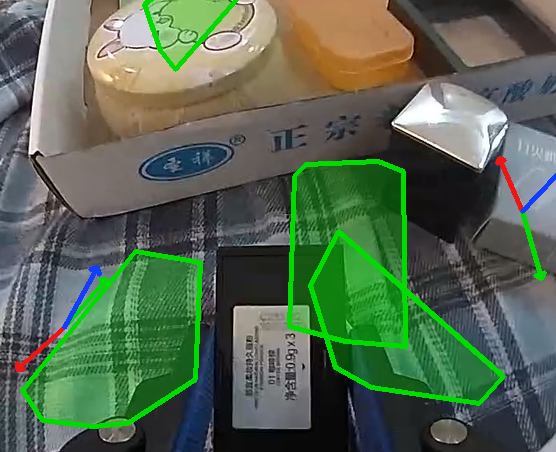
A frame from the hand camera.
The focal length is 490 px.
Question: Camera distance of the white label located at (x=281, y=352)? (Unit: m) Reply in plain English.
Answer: Somewhere near 0.111 metres.

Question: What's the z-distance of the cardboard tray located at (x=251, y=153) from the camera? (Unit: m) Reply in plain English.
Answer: Roughly 0.162 metres from the viewpoint.

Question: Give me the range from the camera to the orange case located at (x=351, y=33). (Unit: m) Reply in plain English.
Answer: The orange case located at (x=351, y=33) sits about 0.194 metres away.

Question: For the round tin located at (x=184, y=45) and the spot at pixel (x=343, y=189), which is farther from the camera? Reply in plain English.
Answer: My answer is the spot at pixel (x=343, y=189).

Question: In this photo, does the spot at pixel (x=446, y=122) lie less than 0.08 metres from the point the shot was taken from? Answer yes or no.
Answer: no

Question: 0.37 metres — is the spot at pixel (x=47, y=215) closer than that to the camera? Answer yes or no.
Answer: yes

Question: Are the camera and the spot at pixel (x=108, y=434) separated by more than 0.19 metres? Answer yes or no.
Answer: no

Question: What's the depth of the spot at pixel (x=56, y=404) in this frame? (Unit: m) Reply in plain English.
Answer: About 0.136 metres from the camera.

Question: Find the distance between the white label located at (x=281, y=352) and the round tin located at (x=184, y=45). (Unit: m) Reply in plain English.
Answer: I get 0.101 metres.

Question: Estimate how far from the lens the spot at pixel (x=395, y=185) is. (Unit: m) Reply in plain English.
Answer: Depth: 0.158 metres.

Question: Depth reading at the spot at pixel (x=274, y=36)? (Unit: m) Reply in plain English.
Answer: Close to 0.157 metres.

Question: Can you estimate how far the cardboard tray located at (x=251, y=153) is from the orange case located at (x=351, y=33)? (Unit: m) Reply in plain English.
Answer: Just about 0.076 metres.

